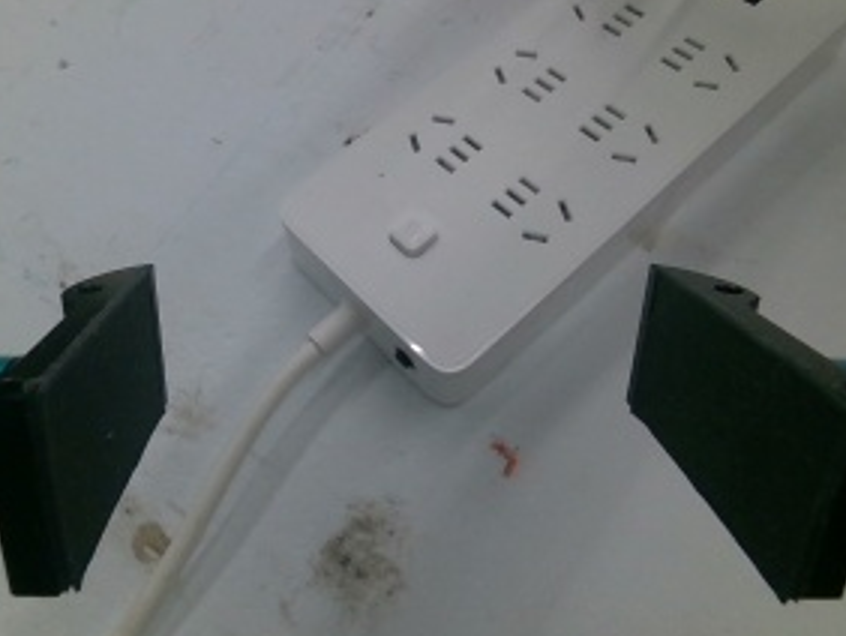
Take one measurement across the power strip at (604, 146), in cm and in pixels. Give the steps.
Actual size: about 8.8 cm
Edge pixels: (502, 34), (665, 214)
Size in pixels = sqrt((665 - 502)^2 + (214 - 34)^2) = 243 px
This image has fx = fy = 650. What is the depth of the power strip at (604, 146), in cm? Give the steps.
Depth = focal length * actual size / size in pixels = 650 * 8.8 / 243 = 23.5 cm
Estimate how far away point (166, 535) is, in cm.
20.5
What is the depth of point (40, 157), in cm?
28.8
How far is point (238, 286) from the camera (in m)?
0.243
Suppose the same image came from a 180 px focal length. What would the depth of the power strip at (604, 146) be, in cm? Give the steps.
Depth = focal length * actual size / size in pixels = 180 * 8.8 / 243 = 6.5 cm
